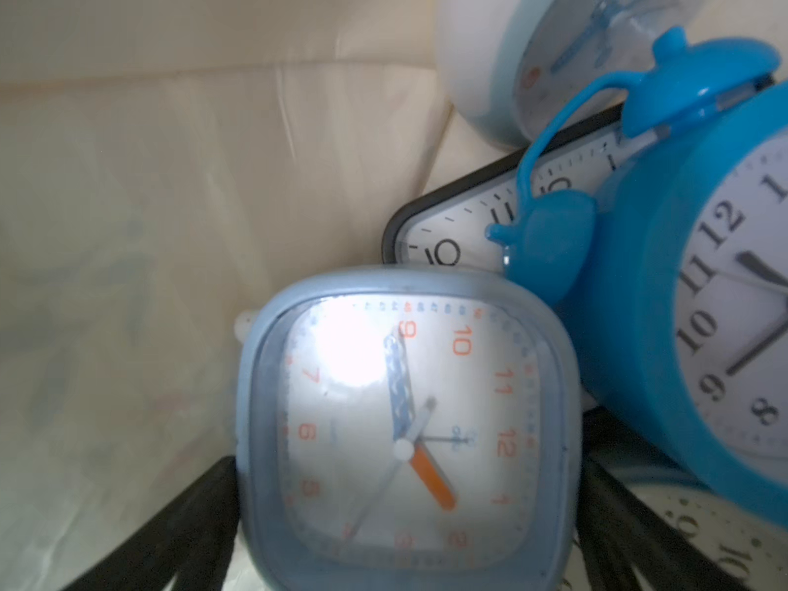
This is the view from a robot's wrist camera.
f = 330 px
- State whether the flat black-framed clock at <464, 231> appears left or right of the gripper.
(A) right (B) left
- (A) right
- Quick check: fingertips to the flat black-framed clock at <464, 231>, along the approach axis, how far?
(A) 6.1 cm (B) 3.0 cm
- (A) 6.1 cm
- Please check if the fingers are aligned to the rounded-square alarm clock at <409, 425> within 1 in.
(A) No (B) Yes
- (B) Yes
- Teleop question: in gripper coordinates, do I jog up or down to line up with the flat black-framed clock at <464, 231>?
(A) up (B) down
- (A) up
